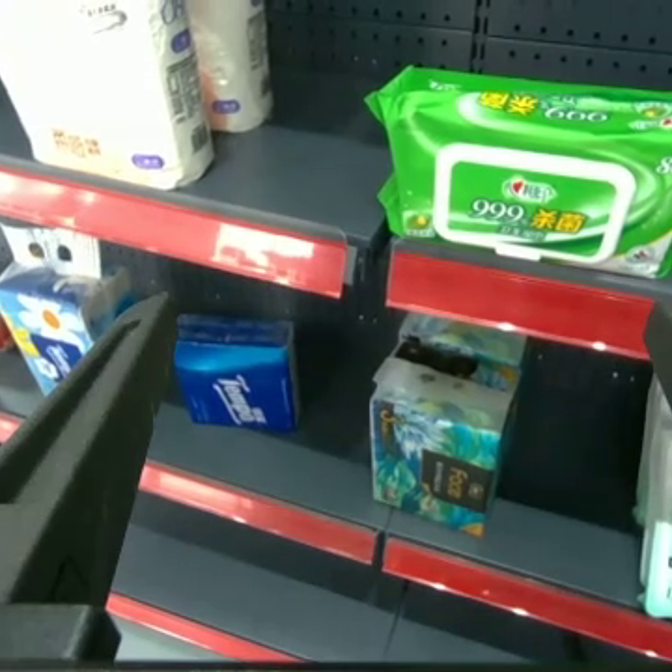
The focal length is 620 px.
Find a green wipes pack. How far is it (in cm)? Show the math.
Position in the image: (557, 168)
Endpoints: (550, 258), (564, 84)
Apparent size = √((564 - 550)² + (258 - 84)²) = 175 px
Physical size ≈ 10.8 cm
Depth = focal length × physical size / apparent size = 620 × 10.8 / 175 = 38.3 cm
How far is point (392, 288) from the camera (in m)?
0.43
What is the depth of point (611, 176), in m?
0.34
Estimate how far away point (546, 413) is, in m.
0.85
